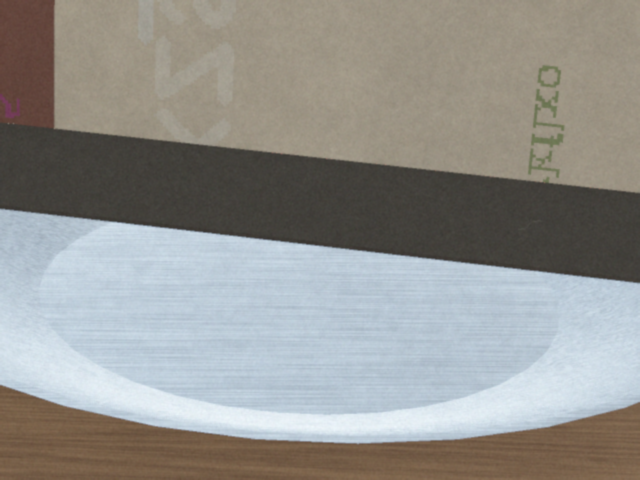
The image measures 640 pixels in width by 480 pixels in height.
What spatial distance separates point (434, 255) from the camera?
0.748 ft

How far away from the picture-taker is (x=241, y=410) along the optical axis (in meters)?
0.436

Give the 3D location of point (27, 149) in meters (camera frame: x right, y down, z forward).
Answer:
(-0.036, -0.011, 0.232)

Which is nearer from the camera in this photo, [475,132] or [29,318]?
[475,132]

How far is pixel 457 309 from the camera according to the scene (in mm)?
497

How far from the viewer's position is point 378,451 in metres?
0.432

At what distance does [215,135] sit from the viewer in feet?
0.742

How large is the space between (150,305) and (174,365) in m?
0.035

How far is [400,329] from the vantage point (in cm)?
48.4

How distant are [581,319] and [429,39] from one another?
282 millimetres

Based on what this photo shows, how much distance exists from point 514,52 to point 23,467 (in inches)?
9.04

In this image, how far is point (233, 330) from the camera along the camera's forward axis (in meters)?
0.478

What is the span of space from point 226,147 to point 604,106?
0.045 m

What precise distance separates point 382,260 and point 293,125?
0.302m

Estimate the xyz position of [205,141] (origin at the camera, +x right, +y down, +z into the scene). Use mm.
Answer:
(-14, -12, 227)

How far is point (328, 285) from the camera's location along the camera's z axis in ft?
1.662

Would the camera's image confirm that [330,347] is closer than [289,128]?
No

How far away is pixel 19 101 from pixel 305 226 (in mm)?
38

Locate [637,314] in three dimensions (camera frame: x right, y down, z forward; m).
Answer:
(0.081, 0.019, 0.484)

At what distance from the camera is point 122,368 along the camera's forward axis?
0.455m

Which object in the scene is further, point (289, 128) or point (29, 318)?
point (29, 318)
